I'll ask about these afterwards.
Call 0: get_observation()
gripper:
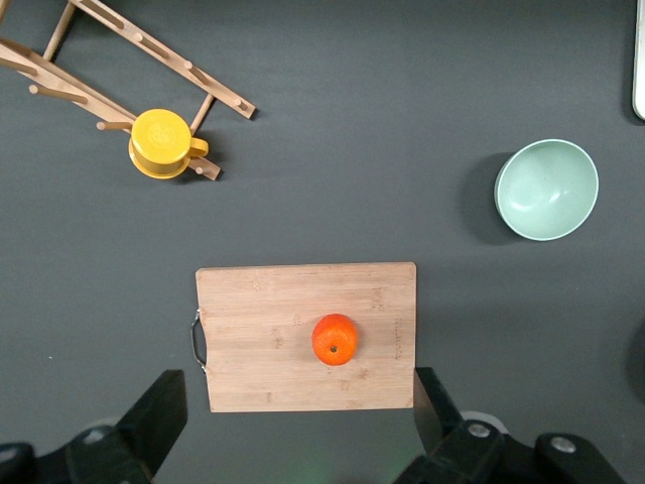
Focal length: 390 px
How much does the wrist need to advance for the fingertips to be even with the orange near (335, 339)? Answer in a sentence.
The forward distance from the fingertips along the tool axis to the orange near (335, 339) is 36.7 centimeters.
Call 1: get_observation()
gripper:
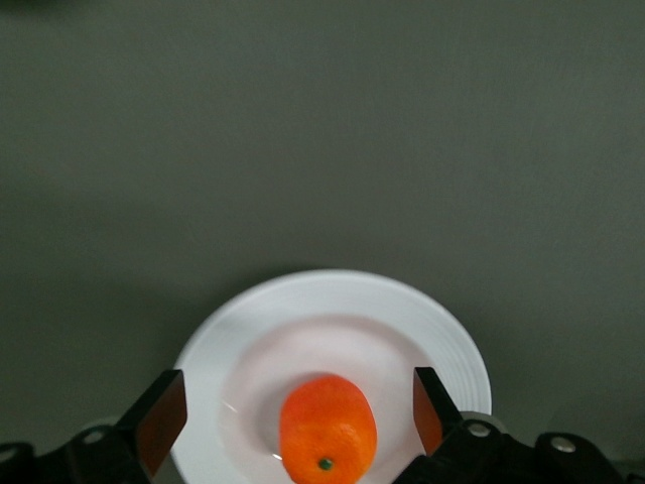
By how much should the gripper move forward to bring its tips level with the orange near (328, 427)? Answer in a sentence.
Moving straight along its axis, the tool tip reaches the level of the orange near (328, 427) after 7.1 centimeters.
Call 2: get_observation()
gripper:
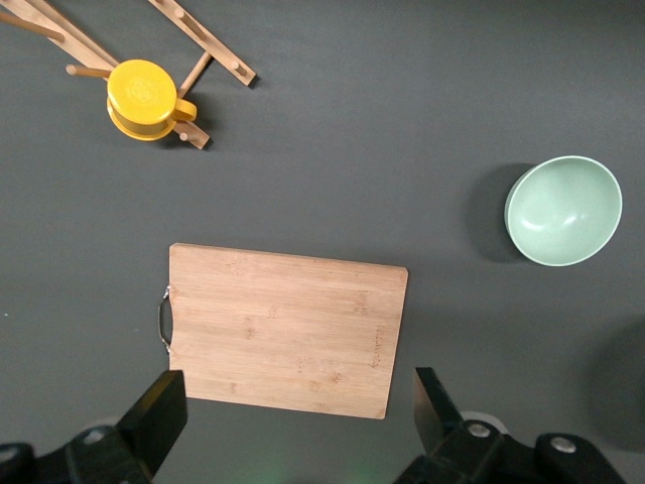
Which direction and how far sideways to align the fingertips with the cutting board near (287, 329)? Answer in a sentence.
To be in line with the cutting board near (287, 329), the fingertips should slide 4.5 centimeters to the left.
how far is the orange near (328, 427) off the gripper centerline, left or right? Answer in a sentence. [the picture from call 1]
Centering the tool tip on the orange near (328, 427) calls for a sideways translation of 1.2 centimeters to the right.
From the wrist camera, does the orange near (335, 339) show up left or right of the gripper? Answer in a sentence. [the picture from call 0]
To grasp the orange near (335, 339), the jaws have to slide right.
